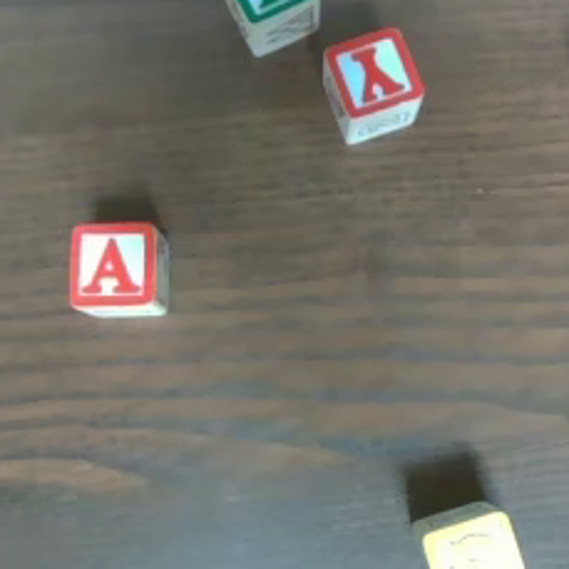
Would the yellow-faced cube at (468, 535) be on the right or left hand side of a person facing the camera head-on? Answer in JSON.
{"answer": "left"}
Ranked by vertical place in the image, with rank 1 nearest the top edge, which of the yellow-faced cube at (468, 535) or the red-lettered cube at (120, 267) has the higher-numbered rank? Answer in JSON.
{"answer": "the yellow-faced cube"}
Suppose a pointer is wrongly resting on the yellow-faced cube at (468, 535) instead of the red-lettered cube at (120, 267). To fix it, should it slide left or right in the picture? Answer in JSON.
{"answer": "left"}
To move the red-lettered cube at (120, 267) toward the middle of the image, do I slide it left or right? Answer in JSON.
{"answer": "right"}
